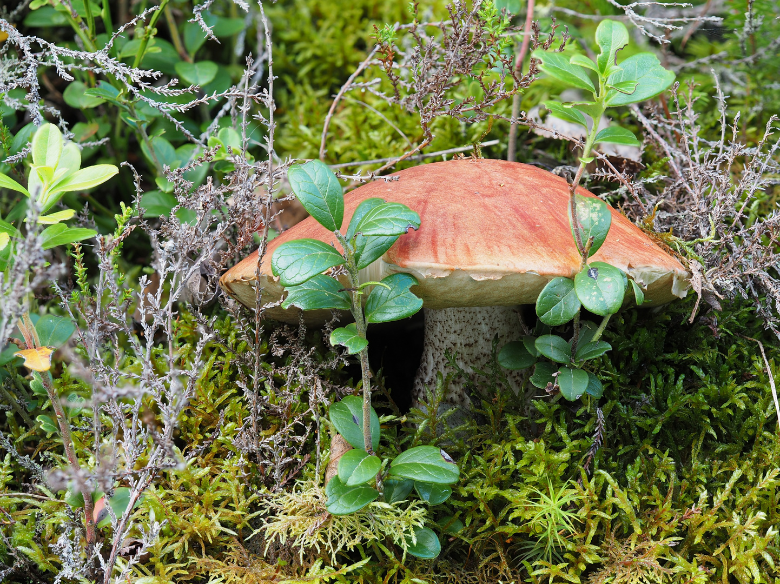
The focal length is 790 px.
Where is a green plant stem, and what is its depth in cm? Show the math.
Location: (360, 332)
Endpoints: (340, 232), (372, 452)
Span in the image = √((372 - 340)² + (452 - 232)²) = 222 px
Real span ≈ 5.6 cm
Depth = focal length × real span / span in the image = 790 × 5.6 / 222 = 19.9 cm
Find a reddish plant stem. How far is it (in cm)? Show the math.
Location: (72, 457)
Endpoints: (47, 371), (90, 553)
Span in the image = √((90 - 47)² + (553 - 371)²) = 187 px
Real span ≈ 4.9 cm
Depth = focal length × real span / span in the image = 790 × 4.9 / 187 = 20.7 cm
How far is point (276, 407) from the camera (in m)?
0.241
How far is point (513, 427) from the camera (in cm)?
23.8
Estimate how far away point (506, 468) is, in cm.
23.2
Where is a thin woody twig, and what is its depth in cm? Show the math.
Location: (416, 157)
Endpoints: (331, 167), (497, 143)
Span in the image = √((497 - 331)² + (167 - 143)²) = 168 px
Real span ≈ 6.0 cm
Depth = focal length × real span / span in the image = 790 × 6.0 / 168 = 28.2 cm
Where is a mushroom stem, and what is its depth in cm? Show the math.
Location: (467, 350)
Endpoints: (416, 403), (502, 306)
Span in the image = √((502 - 416)² + (403 - 306)²) = 130 px
Real span ≈ 4.3 cm
Depth = focal length × real span / span in the image = 790 × 4.3 / 130 = 26.1 cm
